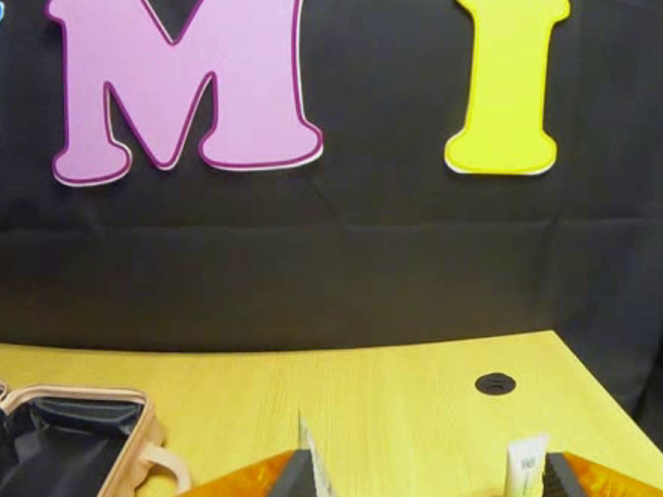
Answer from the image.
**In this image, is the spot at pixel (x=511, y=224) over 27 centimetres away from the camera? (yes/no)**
Yes

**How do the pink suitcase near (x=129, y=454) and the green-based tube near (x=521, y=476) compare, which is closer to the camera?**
The green-based tube

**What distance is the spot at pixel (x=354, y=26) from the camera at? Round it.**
52 centimetres

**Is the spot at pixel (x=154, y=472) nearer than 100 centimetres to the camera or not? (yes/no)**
Yes

